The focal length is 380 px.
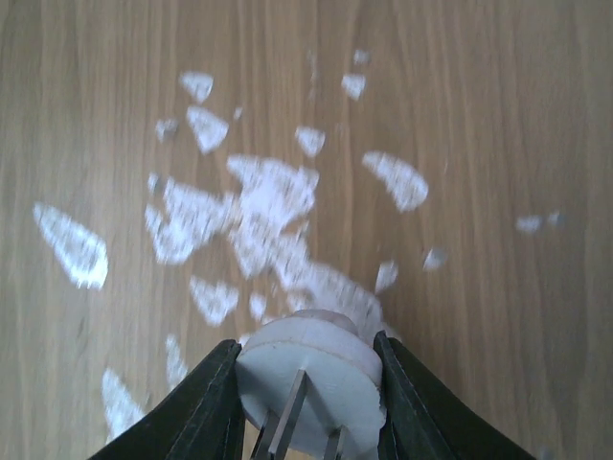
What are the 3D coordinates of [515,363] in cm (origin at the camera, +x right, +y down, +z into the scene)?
(7.6, 4.8, 13.5)

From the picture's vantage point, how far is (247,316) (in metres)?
0.13

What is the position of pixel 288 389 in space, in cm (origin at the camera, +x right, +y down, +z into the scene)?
(-0.4, 3.5, 8.3)

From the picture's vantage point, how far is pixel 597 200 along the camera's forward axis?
141mm

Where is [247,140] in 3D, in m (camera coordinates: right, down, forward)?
(-0.022, -0.034, 0.138)

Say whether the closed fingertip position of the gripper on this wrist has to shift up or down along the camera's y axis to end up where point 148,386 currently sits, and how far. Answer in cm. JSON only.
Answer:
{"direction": "down", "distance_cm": 2.1}

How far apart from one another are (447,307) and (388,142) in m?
0.06

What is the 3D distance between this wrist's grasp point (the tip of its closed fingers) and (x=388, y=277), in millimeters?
52

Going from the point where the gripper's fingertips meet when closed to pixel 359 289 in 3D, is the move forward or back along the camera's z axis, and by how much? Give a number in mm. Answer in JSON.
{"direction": "forward", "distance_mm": 40}

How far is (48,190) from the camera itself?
13.4 cm

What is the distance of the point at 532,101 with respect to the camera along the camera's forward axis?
0.14 meters

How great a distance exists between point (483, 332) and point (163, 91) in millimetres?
147

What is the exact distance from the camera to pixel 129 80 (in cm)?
13.8

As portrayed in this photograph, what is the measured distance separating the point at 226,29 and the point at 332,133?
5.7 cm

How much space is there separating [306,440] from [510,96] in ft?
0.46

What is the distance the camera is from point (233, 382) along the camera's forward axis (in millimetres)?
82

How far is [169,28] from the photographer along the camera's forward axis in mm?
140

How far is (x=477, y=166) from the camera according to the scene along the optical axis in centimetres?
14.1

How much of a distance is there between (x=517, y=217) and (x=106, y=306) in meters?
0.15

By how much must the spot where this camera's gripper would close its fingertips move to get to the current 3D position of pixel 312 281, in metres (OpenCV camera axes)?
(0.001, -0.015, 0.039)

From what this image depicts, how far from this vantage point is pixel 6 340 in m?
0.13

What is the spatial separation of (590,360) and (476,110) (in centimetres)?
10.2
